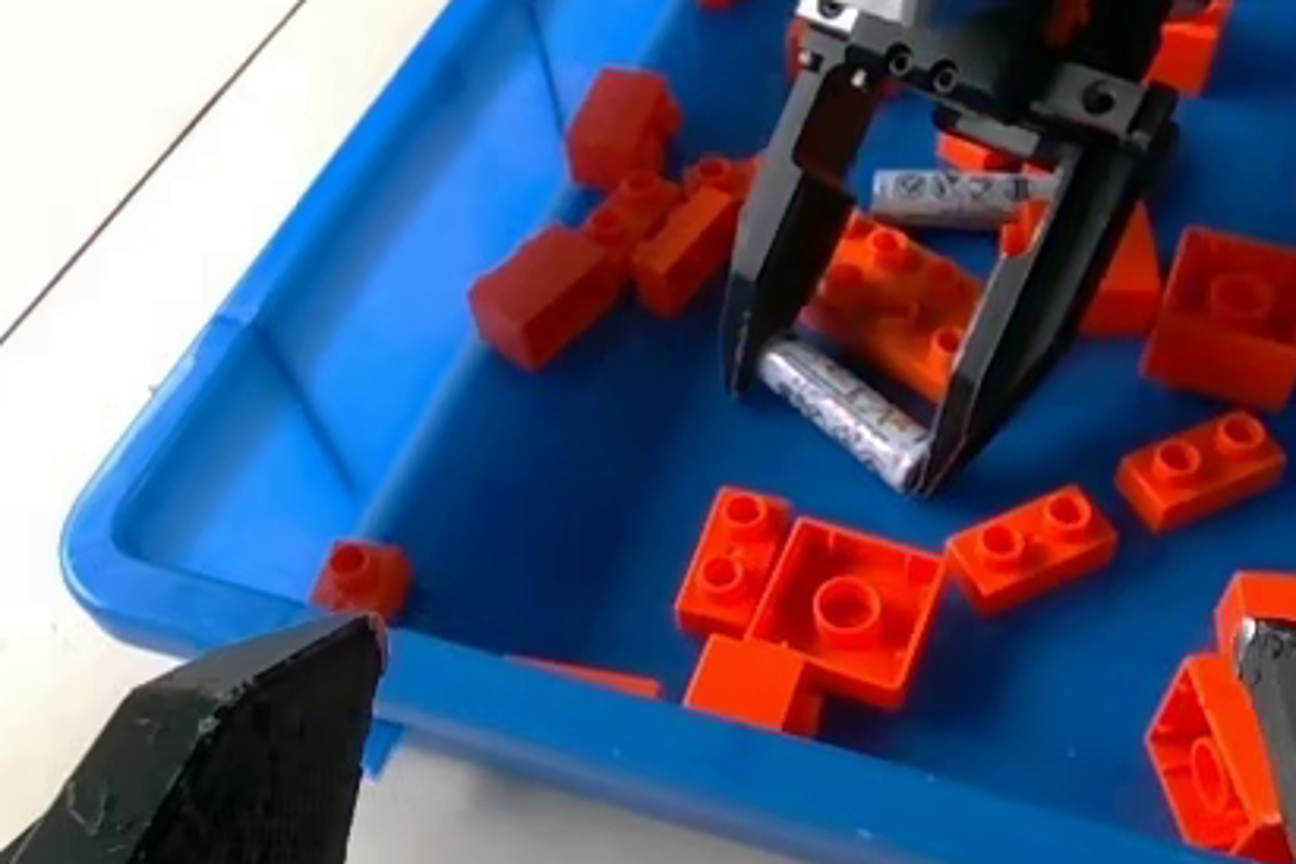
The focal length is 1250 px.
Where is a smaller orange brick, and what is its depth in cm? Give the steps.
Pixel: (1054, 540)
Endpoints: (955, 583), (1105, 517)
Size in the image = sqrt((1105 - 955)**2 + (583 - 517)**2) = 164 px
Real size ~ 3.1 cm
Depth = focal length * real size / size in the image = 1250 * 3.1 / 164 = 23.6 cm
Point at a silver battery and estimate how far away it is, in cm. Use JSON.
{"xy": [830, 398], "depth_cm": 24.6}
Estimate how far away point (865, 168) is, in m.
0.297
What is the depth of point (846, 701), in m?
0.220
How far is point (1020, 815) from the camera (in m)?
0.156
